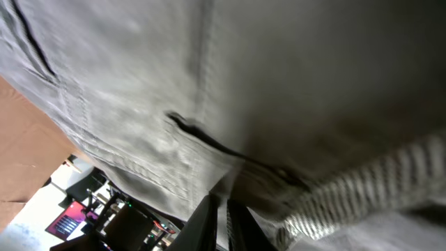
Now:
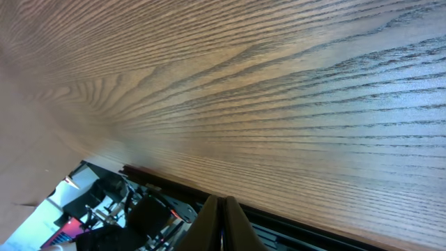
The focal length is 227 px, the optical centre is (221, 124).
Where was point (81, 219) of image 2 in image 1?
[83, 202]
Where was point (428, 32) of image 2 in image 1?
out of view
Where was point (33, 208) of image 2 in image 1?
[23, 203]
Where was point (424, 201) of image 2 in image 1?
out of view
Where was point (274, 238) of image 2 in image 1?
out of view
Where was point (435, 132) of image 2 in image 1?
out of view
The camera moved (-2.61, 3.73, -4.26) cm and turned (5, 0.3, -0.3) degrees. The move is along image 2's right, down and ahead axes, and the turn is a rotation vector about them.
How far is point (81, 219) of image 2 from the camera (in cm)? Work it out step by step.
Same point in image 1: (83, 202)
Lens distortion: small
Corrected for the turn = (83, 202) rotated by (-5, -0.3, 0.3) degrees = (76, 224)
Shift in x = 76 - 81 = -5 px, too small to triangulate
Estimated depth ~ 257.4 cm
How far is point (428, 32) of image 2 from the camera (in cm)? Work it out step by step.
Same point in image 1: out of view, so can't triangulate
Estimated depth ~ 9.4 cm
